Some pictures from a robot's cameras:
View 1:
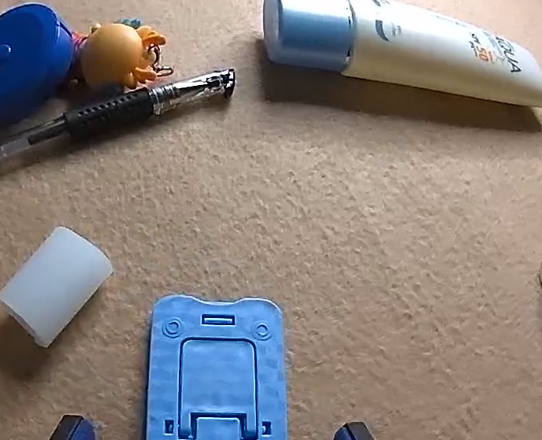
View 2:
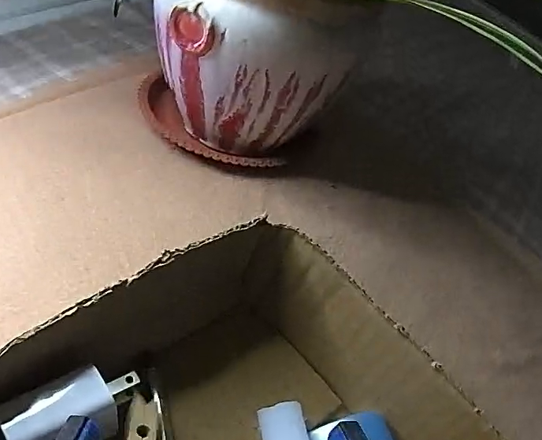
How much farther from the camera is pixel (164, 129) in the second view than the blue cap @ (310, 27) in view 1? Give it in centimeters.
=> 20.1 centimetres
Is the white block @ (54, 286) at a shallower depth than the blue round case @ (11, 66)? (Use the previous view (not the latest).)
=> Yes
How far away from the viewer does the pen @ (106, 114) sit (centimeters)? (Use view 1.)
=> Around 16.8 centimetres
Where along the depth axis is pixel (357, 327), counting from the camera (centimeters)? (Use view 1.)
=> Around 15.1 centimetres
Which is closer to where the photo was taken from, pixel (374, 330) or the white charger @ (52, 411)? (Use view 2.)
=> The white charger @ (52, 411)
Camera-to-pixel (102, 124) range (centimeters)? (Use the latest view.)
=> Around 38.5 centimetres
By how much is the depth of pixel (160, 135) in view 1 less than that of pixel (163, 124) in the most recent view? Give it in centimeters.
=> 21.5 centimetres
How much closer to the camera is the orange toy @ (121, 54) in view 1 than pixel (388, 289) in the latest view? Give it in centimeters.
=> 17.7 centimetres
